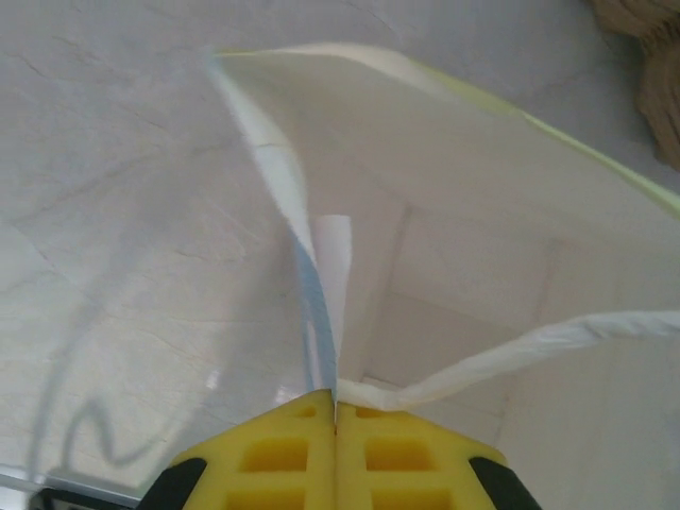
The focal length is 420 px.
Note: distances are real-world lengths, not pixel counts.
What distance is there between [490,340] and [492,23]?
246mm

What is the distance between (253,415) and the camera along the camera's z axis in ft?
1.118

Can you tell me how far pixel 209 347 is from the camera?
33.8 cm

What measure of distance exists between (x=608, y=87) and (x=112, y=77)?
0.384 meters

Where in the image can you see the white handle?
(531, 345)

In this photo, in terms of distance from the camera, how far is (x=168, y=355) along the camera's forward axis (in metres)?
0.340

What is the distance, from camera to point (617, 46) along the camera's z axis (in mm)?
312

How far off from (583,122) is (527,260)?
11.3 cm

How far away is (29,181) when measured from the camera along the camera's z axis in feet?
1.097

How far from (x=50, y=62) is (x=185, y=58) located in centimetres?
10.9

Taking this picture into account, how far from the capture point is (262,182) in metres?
0.325

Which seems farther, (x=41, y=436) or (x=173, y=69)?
(x=41, y=436)

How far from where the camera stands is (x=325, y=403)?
8.2 cm

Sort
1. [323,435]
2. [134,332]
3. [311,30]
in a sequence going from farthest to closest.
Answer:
1. [134,332]
2. [311,30]
3. [323,435]

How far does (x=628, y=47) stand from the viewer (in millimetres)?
311

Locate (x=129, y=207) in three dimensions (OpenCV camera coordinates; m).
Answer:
(-0.164, -0.039, 0.333)

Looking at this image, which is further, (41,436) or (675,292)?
(41,436)

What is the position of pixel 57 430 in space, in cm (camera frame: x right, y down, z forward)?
(-23.3, 14.7, 34.8)
